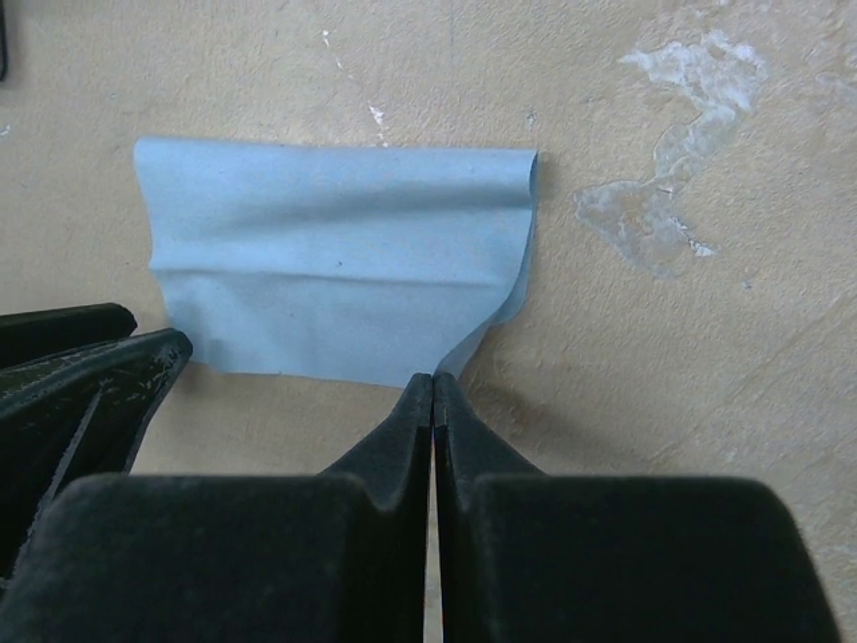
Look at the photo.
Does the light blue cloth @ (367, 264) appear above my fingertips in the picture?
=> yes
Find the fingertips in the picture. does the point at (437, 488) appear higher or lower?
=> lower
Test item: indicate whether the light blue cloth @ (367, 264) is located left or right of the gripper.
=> left
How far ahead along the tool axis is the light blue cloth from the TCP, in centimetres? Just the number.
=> 3.9
